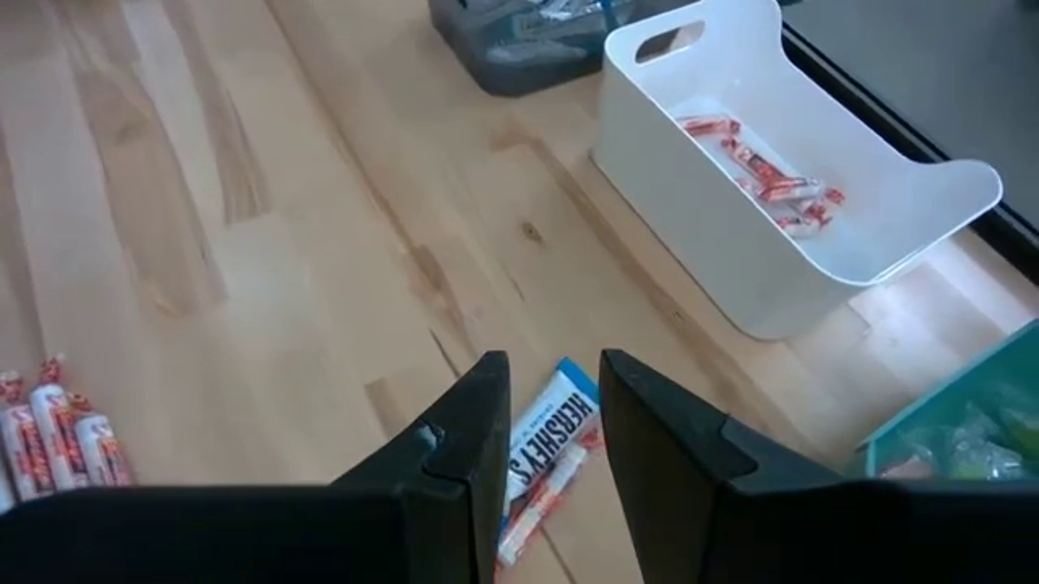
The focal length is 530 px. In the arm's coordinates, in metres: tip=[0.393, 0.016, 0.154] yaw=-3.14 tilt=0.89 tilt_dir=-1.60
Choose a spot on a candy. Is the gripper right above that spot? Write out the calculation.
Candy: at (49, 399)
Where the gripper would land: (526, 499)
Offset right in the image ≈ -0.222 m
Offset up in the image ≈ 0.039 m
Image right, in the arm's axes = (cos(yaw), sin(yaw)) = (cos(-3.14), sin(-3.14)) = (-1.000, -0.002)
Image up, in the arm's axes = (-sin(yaw), cos(yaw)) = (0.002, -1.000)
Move = offset right × image right + offset up × image up = -0.222 × (-1.000, -0.002) + 0.039 × (0.002, -1.000) = (0.222, -0.039) m
Target = tip + move = (0.393, 0.016) + (0.222, -0.039) = (0.615, -0.023) m
Distance to move = √(0.222² + (-0.039)²) = 0.225 m
Lined up (within 0.02 m)? 0.225 ≥ 0.02, so no
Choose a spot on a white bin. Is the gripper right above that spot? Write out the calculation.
White bin: at (776, 281)
Where the gripper would land: (526, 499)
Offset right in the image ≈ 0.120 m
Offset up in the image ≈ 0.095 m
Image right, in the arm's axes = (cos(yaw), sin(yaw)) = (cos(-3.14), sin(-3.14)) = (-1.000, -0.002)
Image up, in the arm's axes = (-sin(yaw), cos(yaw)) = (0.002, -1.000)
Move = offset right × image right + offset up × image up = 0.120 × (-1.000, -0.002) + 0.095 × (0.002, -1.000) = (-0.120, -0.095) m
Target = tip + move = (0.393, 0.016) + (-0.120, -0.095) = (0.273, -0.079) m
Distance to move = √((-0.120)² + (-0.095)²) = 0.153 m
Lined up (within 0.02 m)? 0.153 ≥ 0.02, so no
